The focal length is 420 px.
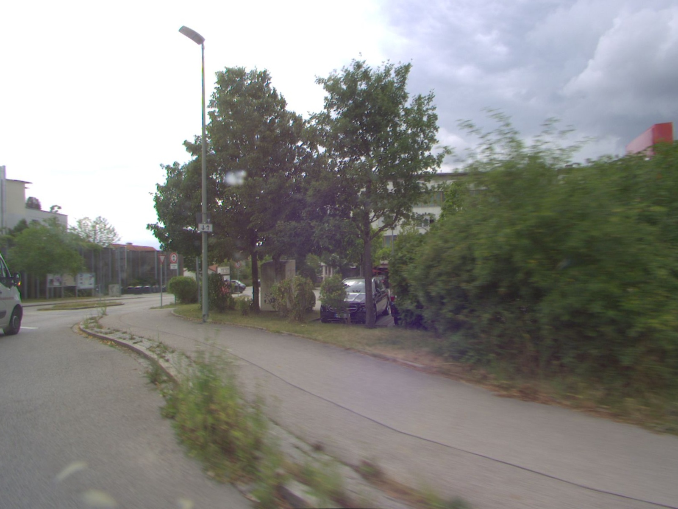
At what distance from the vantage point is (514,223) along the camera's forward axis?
4542mm

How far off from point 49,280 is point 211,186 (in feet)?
84.5

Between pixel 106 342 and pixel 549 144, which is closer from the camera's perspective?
pixel 549 144

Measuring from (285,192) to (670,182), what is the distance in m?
9.01

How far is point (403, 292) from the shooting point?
10080 millimetres

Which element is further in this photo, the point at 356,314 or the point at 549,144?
the point at 356,314

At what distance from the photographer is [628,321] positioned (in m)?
3.99

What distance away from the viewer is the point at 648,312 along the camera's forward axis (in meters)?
3.94

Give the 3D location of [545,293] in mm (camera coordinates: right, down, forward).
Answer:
(2591, 476, 5241)

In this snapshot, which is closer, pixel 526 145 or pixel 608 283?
pixel 608 283

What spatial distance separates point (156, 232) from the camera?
1460cm

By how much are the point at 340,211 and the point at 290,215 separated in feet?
5.28

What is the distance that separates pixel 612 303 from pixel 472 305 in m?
1.85

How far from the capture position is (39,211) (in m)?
48.8

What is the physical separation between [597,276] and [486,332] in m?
1.78

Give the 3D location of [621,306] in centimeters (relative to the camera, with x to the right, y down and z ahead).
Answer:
(286, 51, 424)

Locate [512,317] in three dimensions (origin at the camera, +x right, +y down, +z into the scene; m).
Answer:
(2.05, 0.72, 4.93)

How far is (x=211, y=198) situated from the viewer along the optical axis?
47.4ft

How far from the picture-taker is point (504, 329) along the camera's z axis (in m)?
5.11

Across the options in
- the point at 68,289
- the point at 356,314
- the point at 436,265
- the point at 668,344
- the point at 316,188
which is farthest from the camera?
the point at 68,289

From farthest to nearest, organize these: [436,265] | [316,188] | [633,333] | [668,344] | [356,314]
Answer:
[356,314] → [316,188] → [436,265] → [633,333] → [668,344]

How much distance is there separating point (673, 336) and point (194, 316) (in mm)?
12272

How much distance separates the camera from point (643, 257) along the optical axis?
3907mm
